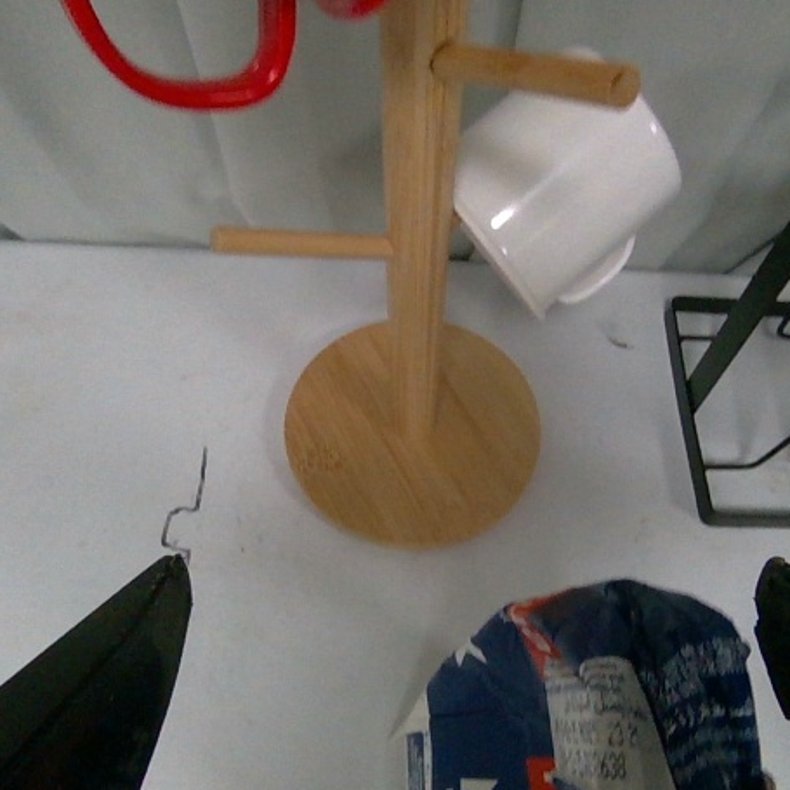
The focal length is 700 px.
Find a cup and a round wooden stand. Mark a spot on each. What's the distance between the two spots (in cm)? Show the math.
Cup: at (561, 179), depth ≈ 22.1 cm
Round wooden stand: at (391, 485), depth ≈ 32.9 cm
Offset in the image plane ≈ 12.1 cm
Depth offset = 32.9 − 22.1 = 10.8 cm
Total distance = √(offset in the image plane² + depth offset²) = √(12.1² + 10.8²) = 16.2 cm
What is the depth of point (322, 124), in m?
0.300
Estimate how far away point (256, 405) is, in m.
0.369
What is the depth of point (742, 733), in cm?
10.0
